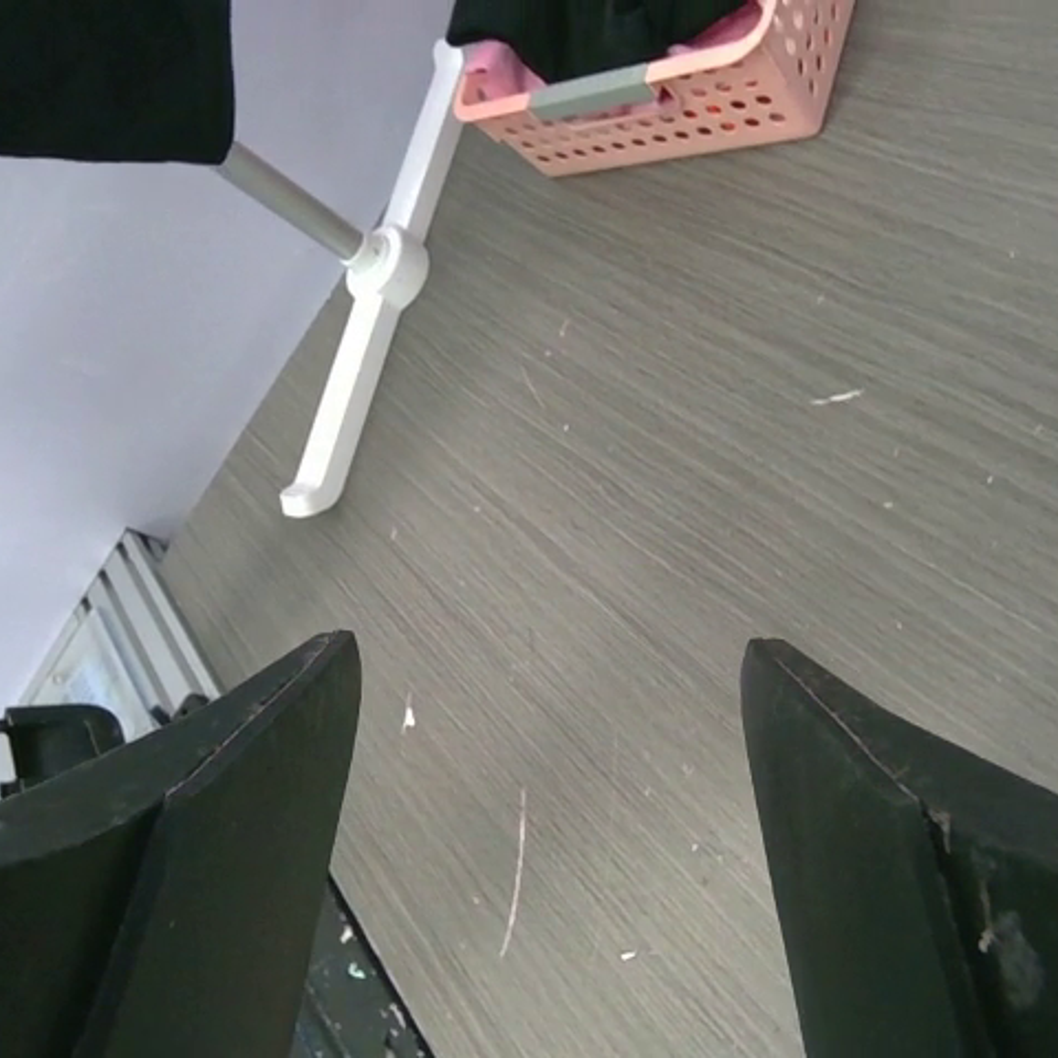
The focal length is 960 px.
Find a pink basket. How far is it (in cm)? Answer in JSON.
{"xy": [728, 98], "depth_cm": 48.2}
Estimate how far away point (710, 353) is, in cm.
50.0
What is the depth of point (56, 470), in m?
0.759
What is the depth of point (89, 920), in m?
0.065
